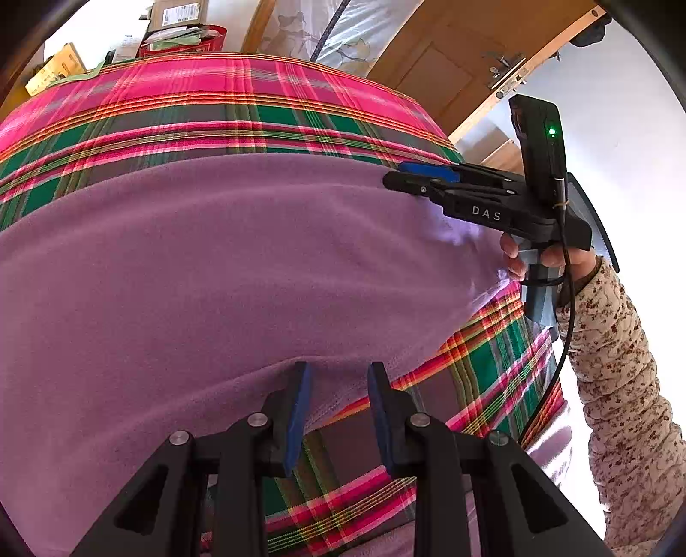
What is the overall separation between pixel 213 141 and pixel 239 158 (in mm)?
41

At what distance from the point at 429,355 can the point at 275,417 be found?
120 millimetres

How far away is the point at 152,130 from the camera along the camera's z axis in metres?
0.135

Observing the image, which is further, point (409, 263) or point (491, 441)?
point (409, 263)

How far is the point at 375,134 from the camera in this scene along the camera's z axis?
25.7cm

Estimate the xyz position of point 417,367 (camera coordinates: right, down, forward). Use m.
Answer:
(0.050, 0.043, 0.161)

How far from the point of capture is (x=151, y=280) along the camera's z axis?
0.105 metres

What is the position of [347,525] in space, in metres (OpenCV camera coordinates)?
(0.004, 0.126, 0.108)

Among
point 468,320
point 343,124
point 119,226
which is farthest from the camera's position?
point 343,124

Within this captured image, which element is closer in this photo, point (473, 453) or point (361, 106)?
point (473, 453)

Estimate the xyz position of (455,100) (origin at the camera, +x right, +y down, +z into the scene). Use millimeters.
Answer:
(395, -690, 647)

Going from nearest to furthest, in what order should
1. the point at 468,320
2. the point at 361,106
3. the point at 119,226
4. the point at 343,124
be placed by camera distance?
the point at 119,226 → the point at 468,320 → the point at 343,124 → the point at 361,106

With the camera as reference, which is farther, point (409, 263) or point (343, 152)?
point (343, 152)

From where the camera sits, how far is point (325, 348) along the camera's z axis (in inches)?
5.29

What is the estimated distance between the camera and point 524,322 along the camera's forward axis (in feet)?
0.843

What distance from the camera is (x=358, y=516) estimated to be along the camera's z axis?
0.370 ft

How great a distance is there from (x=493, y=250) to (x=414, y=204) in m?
0.112

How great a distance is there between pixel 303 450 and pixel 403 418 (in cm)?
6.4

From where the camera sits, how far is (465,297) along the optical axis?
7.97 inches

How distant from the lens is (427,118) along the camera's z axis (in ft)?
1.222

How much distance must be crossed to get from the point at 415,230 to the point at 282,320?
135 millimetres

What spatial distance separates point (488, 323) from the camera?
21.7 cm

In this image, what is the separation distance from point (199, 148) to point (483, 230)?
287 millimetres
